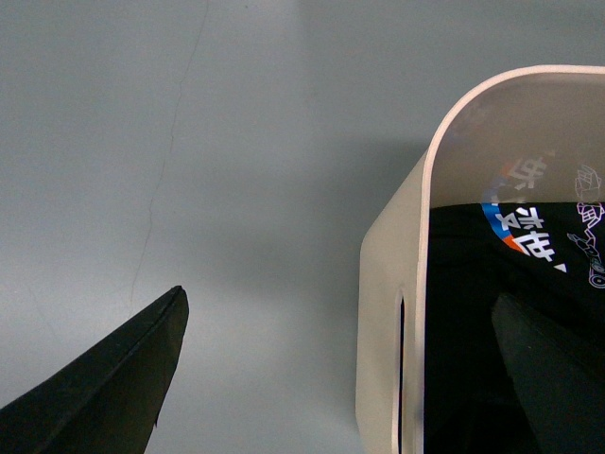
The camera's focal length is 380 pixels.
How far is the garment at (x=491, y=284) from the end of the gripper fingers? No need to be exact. Something like 26 centimetres.
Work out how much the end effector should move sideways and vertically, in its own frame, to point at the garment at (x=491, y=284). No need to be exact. It's 15 centimetres to the right and 13 centimetres down in the gripper's frame.
